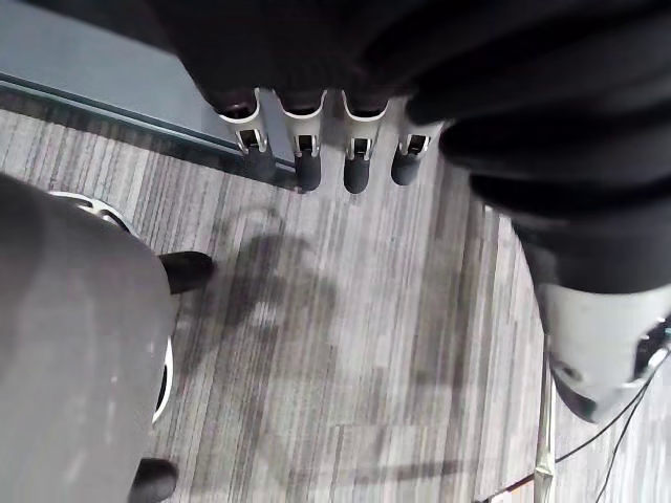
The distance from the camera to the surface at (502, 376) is 84 cm.
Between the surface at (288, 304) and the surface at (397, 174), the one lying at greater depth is the surface at (288, 304).
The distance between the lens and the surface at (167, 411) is 54 cm.
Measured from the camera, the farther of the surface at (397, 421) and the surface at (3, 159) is the surface at (397, 421).
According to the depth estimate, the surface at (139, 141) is 54 cm from the camera.
